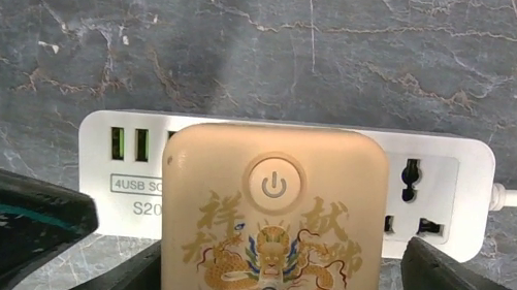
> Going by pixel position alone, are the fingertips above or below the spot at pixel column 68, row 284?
above
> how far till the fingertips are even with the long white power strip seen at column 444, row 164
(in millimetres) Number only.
33
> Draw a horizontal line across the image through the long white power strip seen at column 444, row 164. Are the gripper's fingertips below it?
yes
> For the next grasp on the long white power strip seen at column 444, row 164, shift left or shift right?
right
